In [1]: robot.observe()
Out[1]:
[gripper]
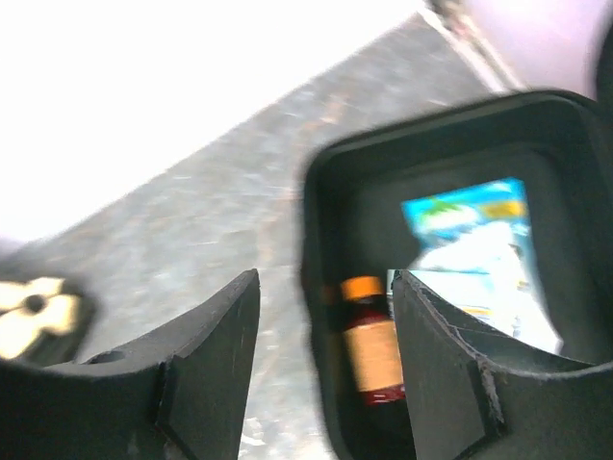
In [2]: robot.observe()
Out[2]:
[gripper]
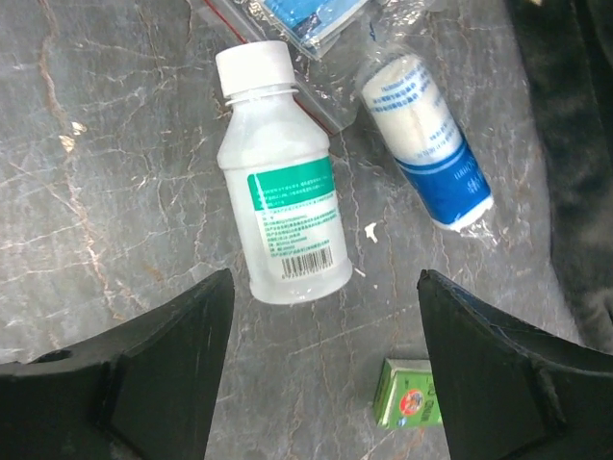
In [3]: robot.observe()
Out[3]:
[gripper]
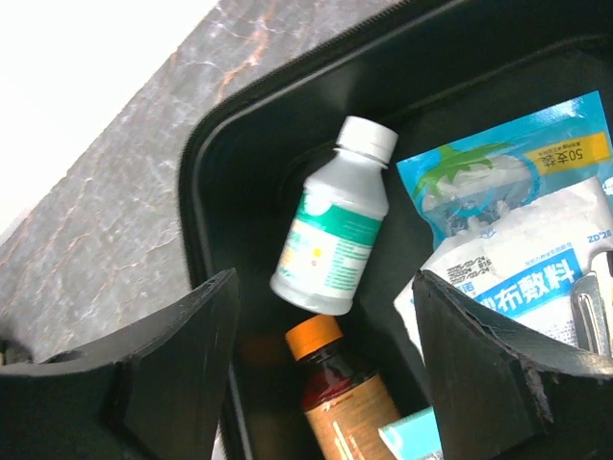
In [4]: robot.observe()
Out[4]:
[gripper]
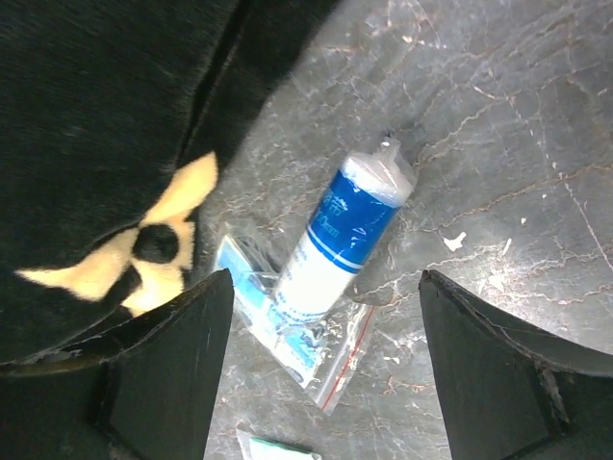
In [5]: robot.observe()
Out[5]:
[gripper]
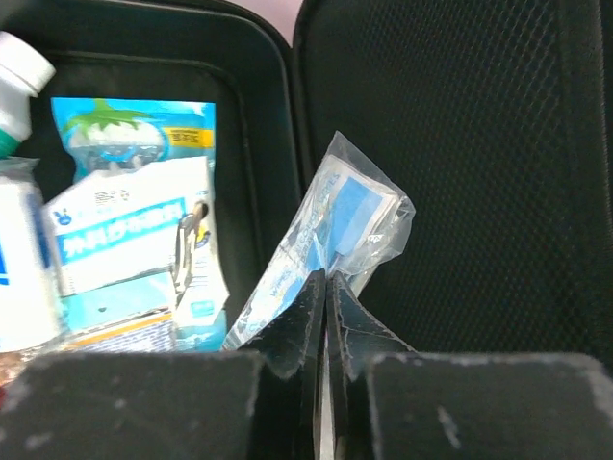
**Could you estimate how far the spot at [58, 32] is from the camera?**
9.4 in

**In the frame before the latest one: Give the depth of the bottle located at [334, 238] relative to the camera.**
6.9 in

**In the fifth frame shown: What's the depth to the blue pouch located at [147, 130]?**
10.6 in

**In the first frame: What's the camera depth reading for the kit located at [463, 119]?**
12.4 in

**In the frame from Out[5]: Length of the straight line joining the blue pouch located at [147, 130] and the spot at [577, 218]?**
9.6 in

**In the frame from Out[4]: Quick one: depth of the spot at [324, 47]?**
8.1 in

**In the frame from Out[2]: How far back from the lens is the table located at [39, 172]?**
6.7 in

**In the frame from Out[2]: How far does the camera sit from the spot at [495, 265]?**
9.9 in

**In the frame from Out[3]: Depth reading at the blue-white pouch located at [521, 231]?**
6.5 in

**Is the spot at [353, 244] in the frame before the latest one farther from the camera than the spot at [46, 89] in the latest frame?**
no

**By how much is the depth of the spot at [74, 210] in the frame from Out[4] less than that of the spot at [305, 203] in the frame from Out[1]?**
5.0 in

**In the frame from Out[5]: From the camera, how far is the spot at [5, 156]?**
8.9 in

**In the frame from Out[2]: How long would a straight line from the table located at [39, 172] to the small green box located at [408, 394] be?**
8.0 in

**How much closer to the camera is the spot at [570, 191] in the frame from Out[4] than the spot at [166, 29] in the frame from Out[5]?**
3.7 in

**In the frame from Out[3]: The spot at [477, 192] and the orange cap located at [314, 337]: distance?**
4.3 in

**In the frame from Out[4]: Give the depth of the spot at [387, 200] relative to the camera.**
6.5 in

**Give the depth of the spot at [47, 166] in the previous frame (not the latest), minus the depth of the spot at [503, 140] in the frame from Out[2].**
-1.8 in

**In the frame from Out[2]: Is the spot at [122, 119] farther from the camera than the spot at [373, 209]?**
no

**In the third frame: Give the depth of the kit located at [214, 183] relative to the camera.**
8.5 in

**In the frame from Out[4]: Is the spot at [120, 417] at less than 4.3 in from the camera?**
yes

